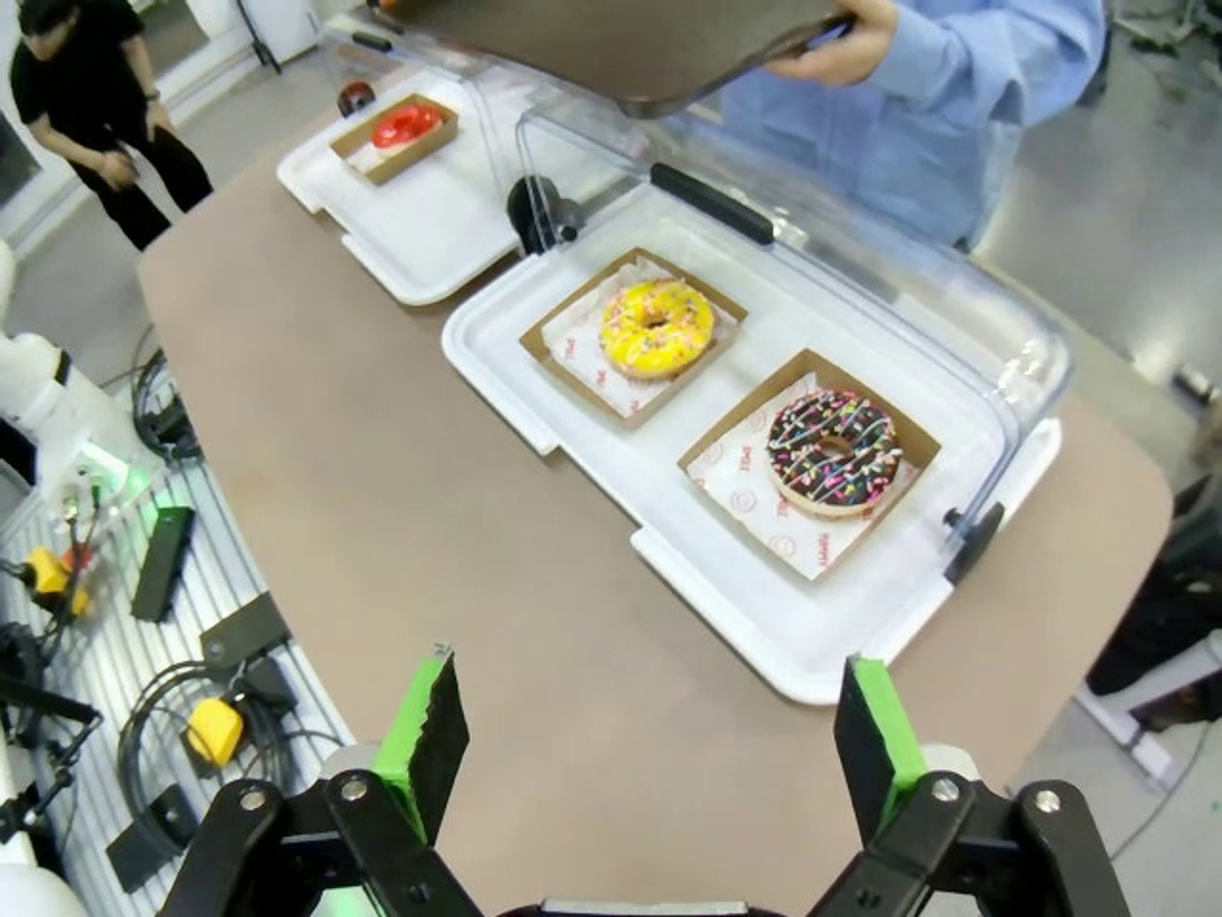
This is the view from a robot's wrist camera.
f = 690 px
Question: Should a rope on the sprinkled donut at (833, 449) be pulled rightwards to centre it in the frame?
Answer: no

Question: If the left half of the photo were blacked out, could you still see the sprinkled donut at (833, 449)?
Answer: yes

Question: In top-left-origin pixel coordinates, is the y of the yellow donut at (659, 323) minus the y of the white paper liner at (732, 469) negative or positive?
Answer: negative

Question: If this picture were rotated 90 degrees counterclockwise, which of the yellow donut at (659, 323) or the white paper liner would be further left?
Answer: the yellow donut

